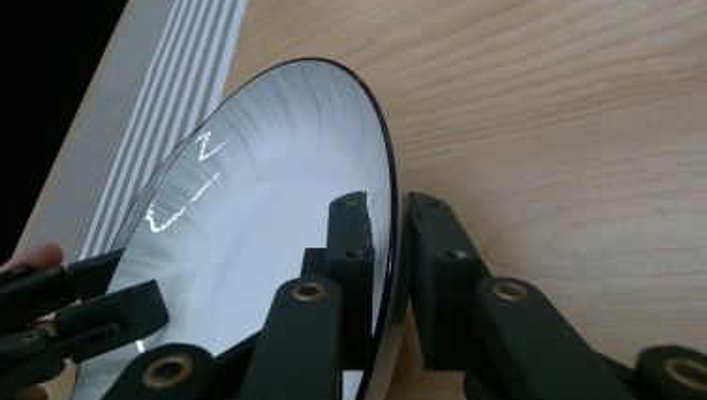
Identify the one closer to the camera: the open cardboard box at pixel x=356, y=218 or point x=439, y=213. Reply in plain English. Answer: No open cardboard box in view, so I can't say.
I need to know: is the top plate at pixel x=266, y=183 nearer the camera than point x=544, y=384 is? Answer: No.
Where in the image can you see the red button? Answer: I don't see any red button in this image.
